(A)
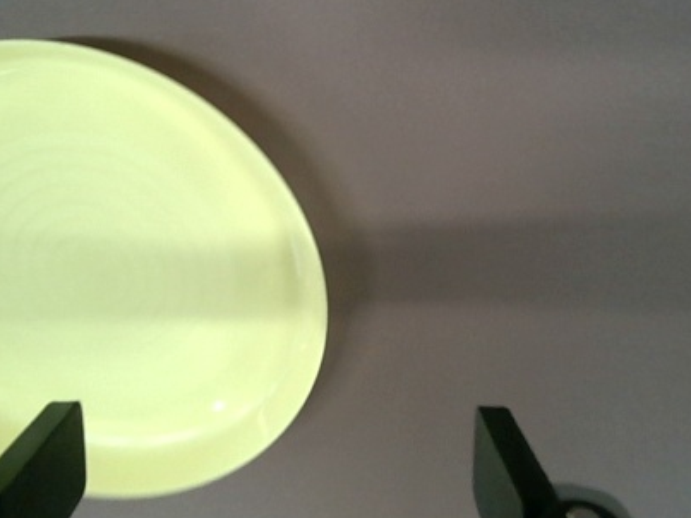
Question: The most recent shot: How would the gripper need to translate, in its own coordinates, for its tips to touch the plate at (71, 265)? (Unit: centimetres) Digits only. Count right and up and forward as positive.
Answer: (-8.4, 1.9, 8.4)

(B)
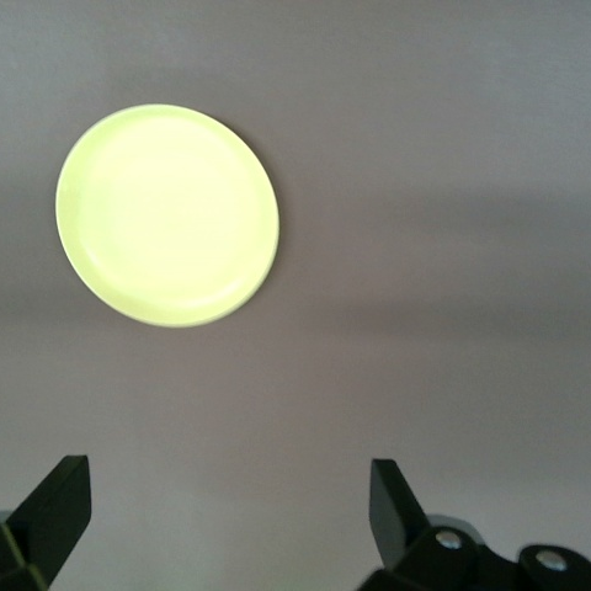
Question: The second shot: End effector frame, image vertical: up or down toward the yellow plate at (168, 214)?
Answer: up

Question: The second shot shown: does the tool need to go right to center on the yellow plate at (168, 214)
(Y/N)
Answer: N

